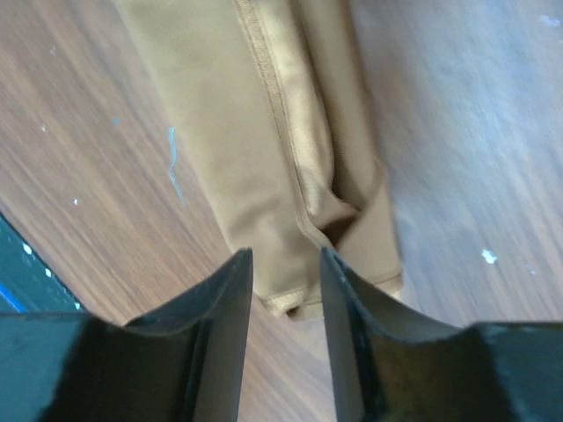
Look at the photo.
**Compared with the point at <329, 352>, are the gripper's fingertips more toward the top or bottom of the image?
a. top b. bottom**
a

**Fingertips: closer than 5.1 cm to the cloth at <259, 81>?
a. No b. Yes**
a

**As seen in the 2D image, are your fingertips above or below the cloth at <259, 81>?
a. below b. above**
a

